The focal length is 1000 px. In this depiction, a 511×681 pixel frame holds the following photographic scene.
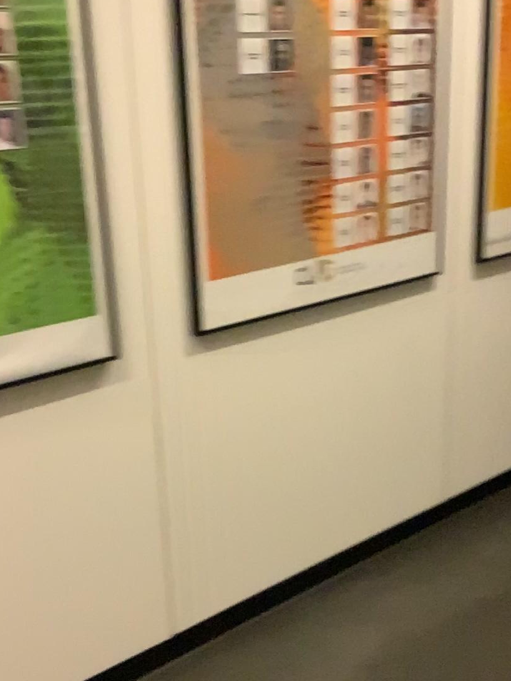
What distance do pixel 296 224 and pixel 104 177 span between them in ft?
1.90

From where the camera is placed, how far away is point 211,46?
7.40ft

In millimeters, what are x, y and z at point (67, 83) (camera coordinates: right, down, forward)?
(-374, -509, 2022)

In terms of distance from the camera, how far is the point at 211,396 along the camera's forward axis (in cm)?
247

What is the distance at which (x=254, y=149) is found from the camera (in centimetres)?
239

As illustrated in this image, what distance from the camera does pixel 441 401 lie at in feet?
10.3

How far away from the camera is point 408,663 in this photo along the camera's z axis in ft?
8.12

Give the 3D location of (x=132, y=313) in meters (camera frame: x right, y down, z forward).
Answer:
(-0.28, -0.06, 2.26)

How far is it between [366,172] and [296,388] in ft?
1.97

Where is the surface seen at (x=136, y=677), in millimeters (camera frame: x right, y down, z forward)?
(-290, 829, 2427)

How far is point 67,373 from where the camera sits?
7.07ft

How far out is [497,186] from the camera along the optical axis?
3093mm

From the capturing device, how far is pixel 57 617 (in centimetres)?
226

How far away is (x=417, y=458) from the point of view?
3105mm

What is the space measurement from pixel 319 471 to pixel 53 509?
870 mm
